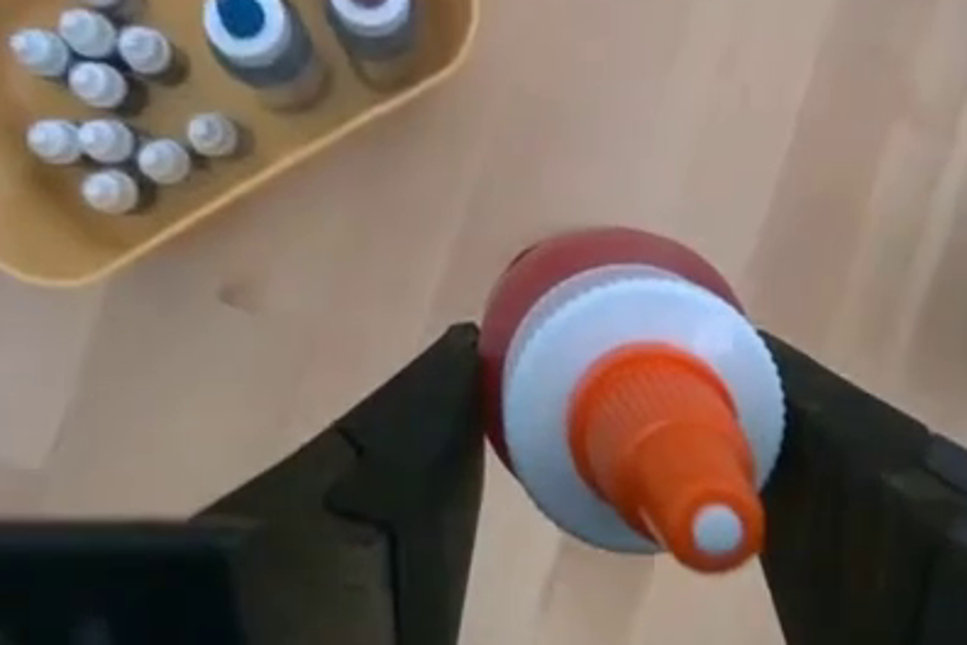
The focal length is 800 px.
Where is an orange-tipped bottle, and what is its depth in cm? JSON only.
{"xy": [638, 406], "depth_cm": 7.0}
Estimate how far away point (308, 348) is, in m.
0.36
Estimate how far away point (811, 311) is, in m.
0.39
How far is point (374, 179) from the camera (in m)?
0.36
